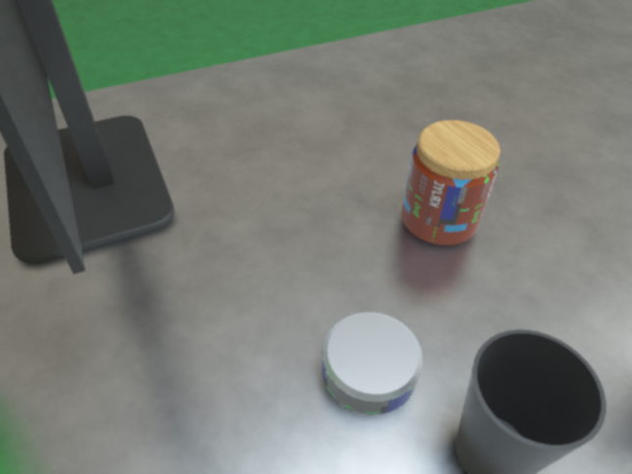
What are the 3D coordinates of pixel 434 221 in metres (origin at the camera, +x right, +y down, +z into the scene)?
(0.123, -0.016, 0.549)

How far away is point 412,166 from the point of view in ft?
1.771

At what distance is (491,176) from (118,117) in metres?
0.487

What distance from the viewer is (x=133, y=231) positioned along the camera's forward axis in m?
0.573

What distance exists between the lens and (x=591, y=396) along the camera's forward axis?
34.9 cm

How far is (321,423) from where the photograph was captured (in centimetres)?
44.0

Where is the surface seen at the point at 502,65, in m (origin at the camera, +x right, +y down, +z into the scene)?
(0.297, -0.273, 0.840)

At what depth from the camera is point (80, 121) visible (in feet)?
1.807

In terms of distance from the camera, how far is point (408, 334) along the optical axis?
0.459m

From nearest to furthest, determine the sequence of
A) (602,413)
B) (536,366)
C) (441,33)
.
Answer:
1. (602,413)
2. (536,366)
3. (441,33)

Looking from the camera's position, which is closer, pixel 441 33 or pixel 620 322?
pixel 620 322

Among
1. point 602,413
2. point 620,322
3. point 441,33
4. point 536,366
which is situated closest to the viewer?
point 602,413

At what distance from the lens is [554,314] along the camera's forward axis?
20.38 inches

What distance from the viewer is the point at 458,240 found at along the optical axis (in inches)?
22.33

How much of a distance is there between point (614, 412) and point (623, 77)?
0.591m

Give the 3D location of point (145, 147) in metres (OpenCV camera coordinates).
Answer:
(-0.214, -0.112, 0.667)

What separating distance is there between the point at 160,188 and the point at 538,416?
45.5 cm

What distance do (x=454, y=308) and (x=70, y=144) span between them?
50.6 cm

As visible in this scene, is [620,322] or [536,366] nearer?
[536,366]

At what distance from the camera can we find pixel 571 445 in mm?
317

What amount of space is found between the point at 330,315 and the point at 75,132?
327 mm

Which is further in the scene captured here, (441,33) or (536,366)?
(441,33)

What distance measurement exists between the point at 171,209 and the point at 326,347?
0.255 meters
